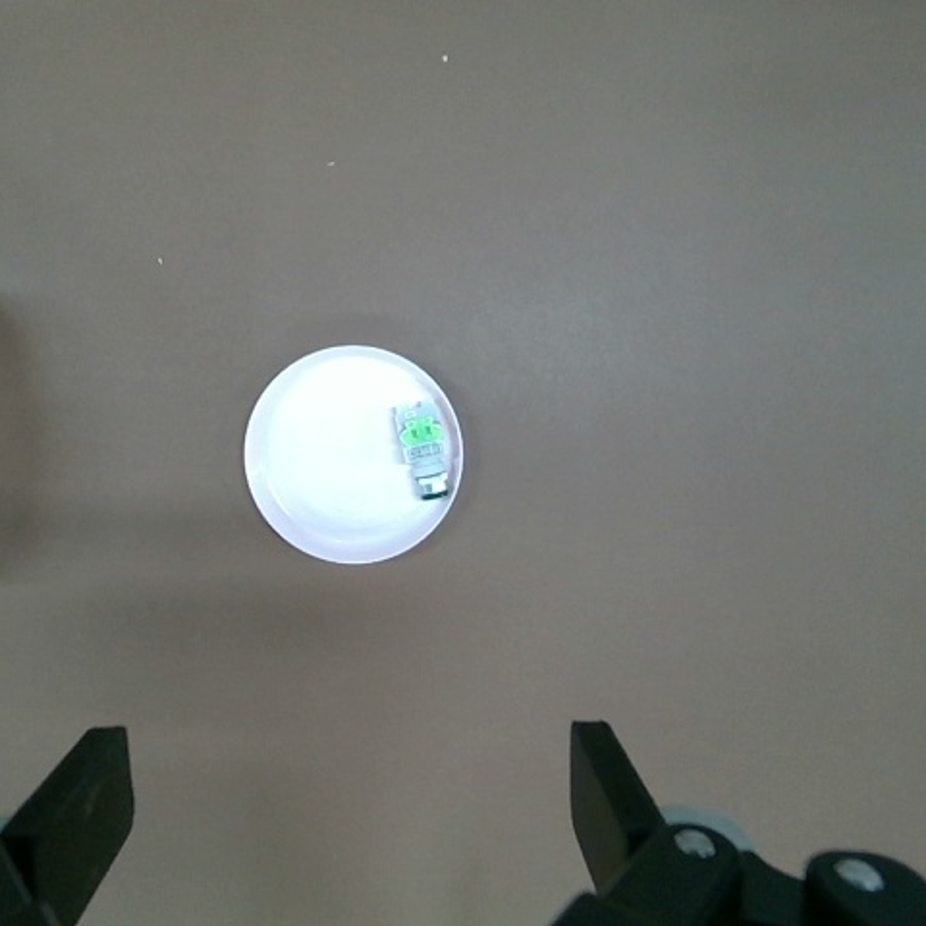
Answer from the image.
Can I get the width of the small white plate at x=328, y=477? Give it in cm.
The width of the small white plate at x=328, y=477 is 18.3 centimetres.
